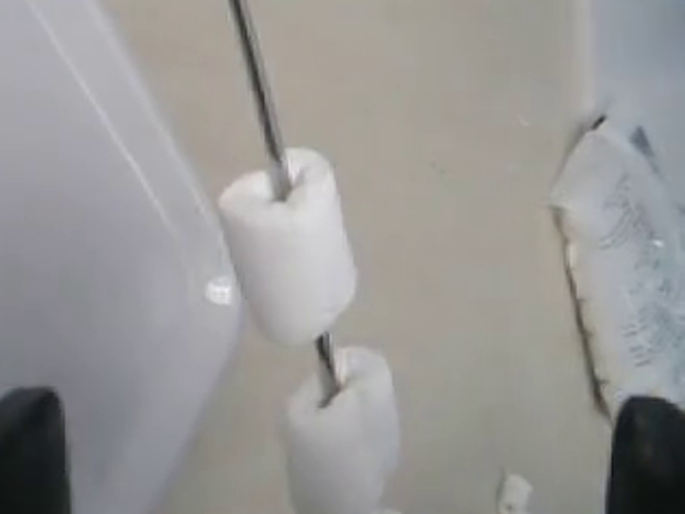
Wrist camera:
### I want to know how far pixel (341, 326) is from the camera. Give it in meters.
Roughly 0.463 m from the viewpoint.

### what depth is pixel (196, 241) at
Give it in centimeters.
I'd estimate 35.2 cm.

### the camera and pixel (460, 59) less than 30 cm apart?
nope

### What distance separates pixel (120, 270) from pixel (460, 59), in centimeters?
Around 34.8 cm.

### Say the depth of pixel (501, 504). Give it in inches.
About 24.9 in from the camera.

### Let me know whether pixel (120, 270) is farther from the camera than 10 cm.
yep

